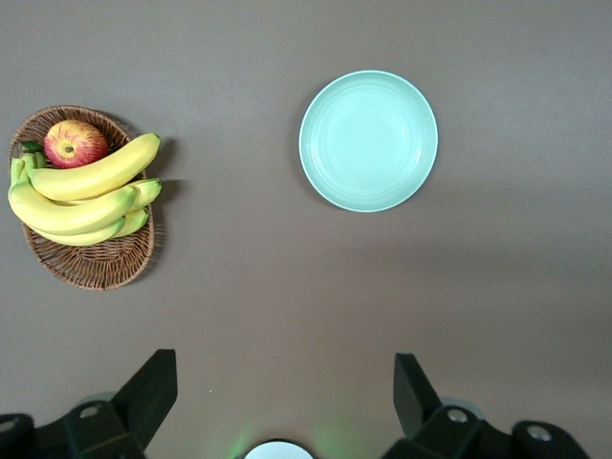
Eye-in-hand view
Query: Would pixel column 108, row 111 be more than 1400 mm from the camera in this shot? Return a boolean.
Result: false
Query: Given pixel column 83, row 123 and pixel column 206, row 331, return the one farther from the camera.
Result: pixel column 206, row 331
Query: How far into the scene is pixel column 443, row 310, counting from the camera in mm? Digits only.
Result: 619
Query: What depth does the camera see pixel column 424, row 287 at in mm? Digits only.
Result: 609
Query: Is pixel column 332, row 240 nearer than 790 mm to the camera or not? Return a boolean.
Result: true
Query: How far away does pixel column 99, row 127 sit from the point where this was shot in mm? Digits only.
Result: 533
